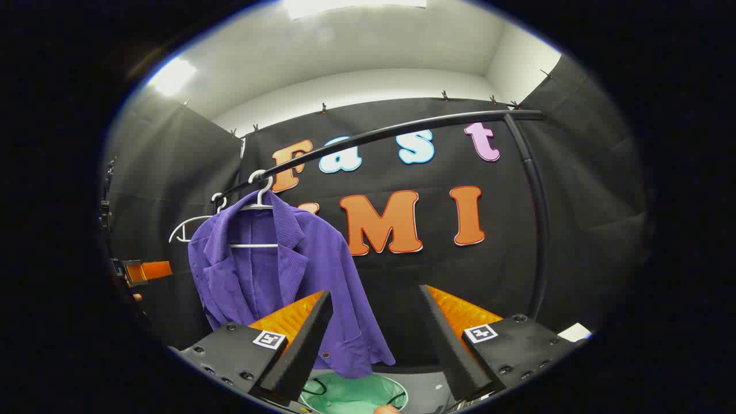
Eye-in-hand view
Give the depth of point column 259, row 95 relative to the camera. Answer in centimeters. about 161.9 centimeters
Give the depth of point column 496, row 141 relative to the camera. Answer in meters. about 0.807 meters
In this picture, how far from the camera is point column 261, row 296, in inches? about 14.4 inches
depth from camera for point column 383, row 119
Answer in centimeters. about 100.4 centimeters
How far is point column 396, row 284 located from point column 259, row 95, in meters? about 2.773 meters
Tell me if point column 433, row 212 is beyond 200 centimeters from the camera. no
